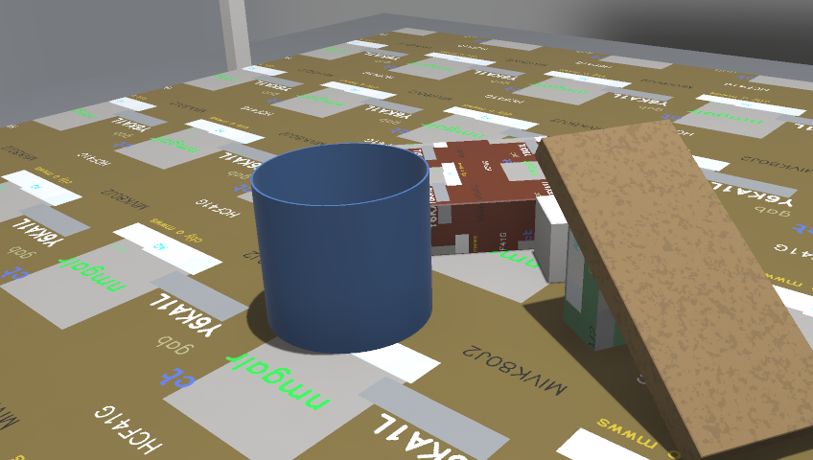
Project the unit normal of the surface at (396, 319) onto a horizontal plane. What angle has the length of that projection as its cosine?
0°
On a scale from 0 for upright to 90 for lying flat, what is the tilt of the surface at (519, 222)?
0°
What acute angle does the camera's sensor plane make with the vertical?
25°
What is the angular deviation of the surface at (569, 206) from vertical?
0°
